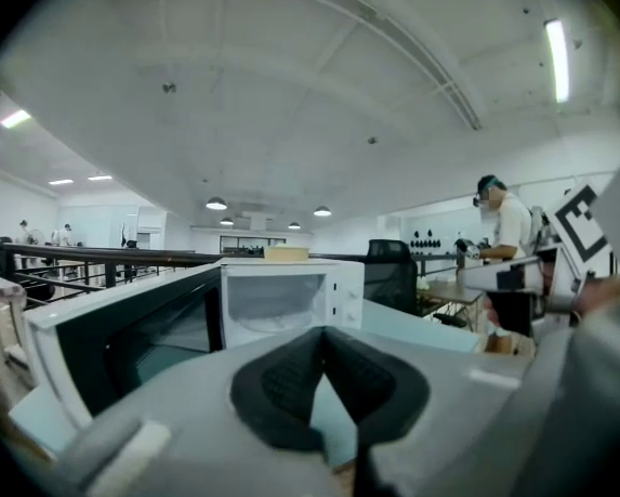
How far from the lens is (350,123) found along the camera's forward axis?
8.662 feet

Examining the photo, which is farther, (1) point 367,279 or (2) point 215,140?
(2) point 215,140

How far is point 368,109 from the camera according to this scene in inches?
89.17

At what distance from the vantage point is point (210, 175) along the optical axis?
3.910 m

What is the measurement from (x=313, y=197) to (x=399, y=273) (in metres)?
4.801

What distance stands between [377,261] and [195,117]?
3.688 meters

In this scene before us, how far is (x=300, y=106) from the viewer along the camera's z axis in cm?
230.9

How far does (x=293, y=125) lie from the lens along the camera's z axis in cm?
272.1

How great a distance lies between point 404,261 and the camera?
1.124m

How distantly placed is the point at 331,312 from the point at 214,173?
4.819 metres

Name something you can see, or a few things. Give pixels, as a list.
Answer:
- microwave (290, 296)

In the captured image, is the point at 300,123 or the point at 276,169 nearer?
the point at 300,123

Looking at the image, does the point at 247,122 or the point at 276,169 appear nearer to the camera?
the point at 247,122

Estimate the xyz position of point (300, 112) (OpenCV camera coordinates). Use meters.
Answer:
(-0.200, -2.447, 2.428)

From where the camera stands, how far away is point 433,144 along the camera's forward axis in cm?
259.1

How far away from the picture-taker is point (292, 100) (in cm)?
217.5

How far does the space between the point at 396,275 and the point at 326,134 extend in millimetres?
3176

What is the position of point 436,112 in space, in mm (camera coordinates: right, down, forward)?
(2260, -2482, 1937)
